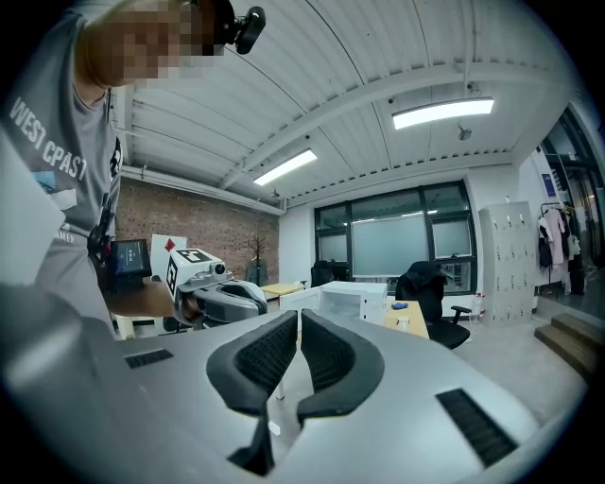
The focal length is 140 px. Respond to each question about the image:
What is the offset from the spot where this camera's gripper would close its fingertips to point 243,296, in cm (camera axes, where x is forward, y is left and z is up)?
(8.7, 7.6, -2.9)

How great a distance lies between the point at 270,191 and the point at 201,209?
1.742 meters

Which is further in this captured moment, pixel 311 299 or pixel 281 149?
pixel 281 149

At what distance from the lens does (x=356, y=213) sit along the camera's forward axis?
3447 mm

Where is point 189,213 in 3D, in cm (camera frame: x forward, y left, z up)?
(247.6, 226.8, 55.3)

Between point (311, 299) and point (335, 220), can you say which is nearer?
point (311, 299)

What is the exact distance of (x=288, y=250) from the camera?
13.637 ft

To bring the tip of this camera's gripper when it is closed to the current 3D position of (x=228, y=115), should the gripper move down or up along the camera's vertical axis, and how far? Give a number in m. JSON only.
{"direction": "up", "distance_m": 1.611}

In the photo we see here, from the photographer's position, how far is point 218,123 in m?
1.418

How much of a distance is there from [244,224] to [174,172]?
202.1 cm

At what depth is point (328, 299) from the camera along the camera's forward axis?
43.32 inches

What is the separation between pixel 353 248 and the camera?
3359 millimetres

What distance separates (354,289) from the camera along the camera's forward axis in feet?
2.909

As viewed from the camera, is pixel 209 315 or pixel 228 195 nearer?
pixel 209 315

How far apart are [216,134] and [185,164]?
1.107 metres

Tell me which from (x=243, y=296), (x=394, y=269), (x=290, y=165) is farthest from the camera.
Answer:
(x=394, y=269)

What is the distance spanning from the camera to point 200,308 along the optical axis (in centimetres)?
16.6

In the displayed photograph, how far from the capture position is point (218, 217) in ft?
9.810

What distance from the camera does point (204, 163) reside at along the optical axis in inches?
87.01

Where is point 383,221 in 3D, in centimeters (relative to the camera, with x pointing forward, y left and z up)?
(298.6, -189.7, 42.3)

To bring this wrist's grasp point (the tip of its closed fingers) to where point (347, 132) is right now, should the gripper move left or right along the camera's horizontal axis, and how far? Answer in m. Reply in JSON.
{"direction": "right", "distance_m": 0.681}

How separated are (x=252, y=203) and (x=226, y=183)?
31.90 inches

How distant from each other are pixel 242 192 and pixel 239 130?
204.1 cm

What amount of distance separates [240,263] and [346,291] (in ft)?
9.841

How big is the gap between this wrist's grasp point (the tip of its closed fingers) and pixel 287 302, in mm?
755

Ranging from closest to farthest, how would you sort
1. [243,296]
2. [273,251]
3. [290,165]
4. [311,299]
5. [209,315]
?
[209,315] → [243,296] → [311,299] → [290,165] → [273,251]

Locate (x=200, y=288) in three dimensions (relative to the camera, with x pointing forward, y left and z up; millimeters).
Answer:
(182, 148, -73)
